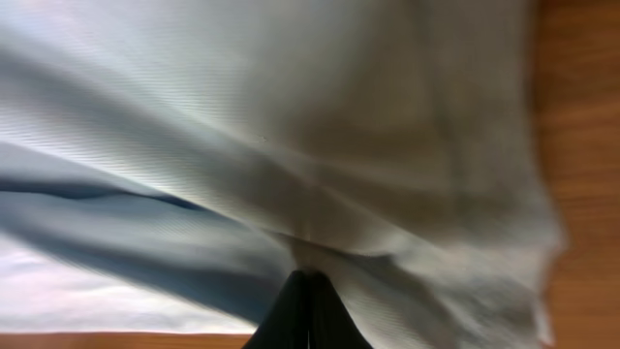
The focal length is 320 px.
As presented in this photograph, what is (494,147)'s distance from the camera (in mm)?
77

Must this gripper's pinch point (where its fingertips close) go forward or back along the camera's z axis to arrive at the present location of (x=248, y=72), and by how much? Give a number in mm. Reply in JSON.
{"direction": "back", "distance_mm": 18}

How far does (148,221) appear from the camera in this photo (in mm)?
120

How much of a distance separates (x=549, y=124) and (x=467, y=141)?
0.02 meters

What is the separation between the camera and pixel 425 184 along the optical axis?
0.09 metres

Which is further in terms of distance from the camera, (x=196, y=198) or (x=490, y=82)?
(x=196, y=198)

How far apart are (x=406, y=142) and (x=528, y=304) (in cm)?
8.2

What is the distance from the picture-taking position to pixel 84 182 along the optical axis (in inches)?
4.52

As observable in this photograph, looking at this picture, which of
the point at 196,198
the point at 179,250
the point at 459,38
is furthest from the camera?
the point at 179,250

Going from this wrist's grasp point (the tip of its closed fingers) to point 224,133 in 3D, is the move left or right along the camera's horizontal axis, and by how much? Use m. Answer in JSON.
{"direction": "left", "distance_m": 0.023}

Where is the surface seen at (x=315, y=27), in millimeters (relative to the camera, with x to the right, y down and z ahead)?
(2, -31, 67)

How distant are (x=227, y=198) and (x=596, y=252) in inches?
4.42

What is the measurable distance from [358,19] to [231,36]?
29 mm

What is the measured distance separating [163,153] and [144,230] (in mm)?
42

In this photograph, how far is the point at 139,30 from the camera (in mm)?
75

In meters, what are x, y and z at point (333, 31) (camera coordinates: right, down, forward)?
(0.006, -0.030, 0.067)

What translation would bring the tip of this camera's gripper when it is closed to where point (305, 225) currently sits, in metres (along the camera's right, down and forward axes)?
(0.000, -0.017, 0.011)

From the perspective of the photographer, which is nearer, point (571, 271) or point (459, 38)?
point (459, 38)

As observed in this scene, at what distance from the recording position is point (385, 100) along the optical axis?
0.246 feet

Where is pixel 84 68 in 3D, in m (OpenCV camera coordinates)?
(-0.060, -0.029, 0.085)

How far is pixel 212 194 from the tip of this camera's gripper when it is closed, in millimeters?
43

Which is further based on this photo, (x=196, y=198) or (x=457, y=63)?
(x=196, y=198)

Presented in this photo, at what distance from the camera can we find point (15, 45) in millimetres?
83

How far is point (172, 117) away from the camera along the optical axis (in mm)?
90

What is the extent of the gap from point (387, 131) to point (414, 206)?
1.06 inches

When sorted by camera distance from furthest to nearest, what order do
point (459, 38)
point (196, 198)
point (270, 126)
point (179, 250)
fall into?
point (179, 250)
point (196, 198)
point (270, 126)
point (459, 38)

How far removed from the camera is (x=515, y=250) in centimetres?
9.6
